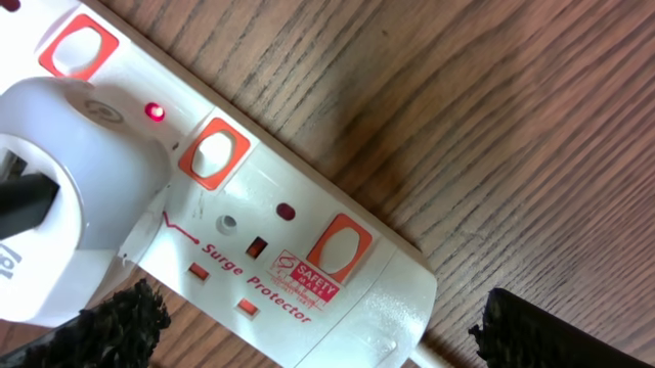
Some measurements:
Q1. The orange-rimmed switch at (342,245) stays where it is. Does the small red light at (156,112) need to move up or down in the image to get there? Answer in JSON.
A1. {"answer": "down"}

Q2. Measured from the small red light, is the white power strip up or down in the camera frame? Answer in JSON.
A2. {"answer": "down"}

Q3. relative to the white power strip, is the small red light left or right in the picture? Answer in JSON.
A3. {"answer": "left"}

